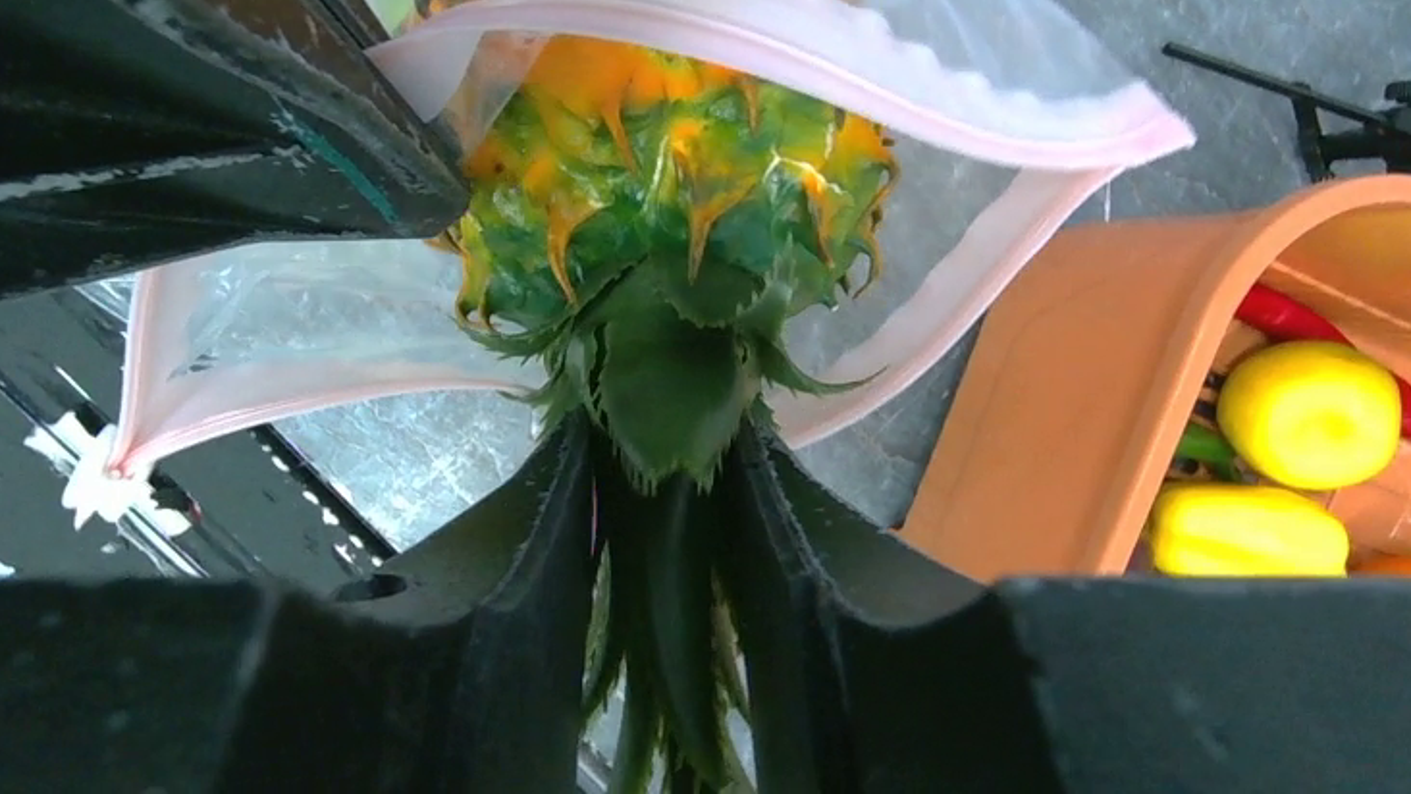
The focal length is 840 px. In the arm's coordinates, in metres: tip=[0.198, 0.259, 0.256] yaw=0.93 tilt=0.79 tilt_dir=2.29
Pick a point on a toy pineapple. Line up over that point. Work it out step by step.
Toy pineapple: at (652, 158)
Going straight down, the gripper lands at: (665, 427)
Error right in the image ≈ -0.005 m
Error up in the image ≈ 0.046 m
Image right, in the arm's axes = (cos(yaw), sin(yaw)) = (cos(0.93), sin(0.93)) = (0.598, 0.802)
Image up, in the arm's axes = (-sin(yaw), cos(yaw)) = (-0.802, 0.598)
Move = error right * image right + error up * image up = -0.005 * (0.598, 0.802) + 0.046 * (-0.802, 0.598) = (-0.040, 0.023) m
Target = tip + move = (0.198, 0.259) + (-0.040, 0.023) = (0.158, 0.282) m
Distance to move = sqrt((-0.040)^2 + 0.023^2) = 0.046 m
Lined up already (within 0.02 m)? 0.046 >= 0.02, so no
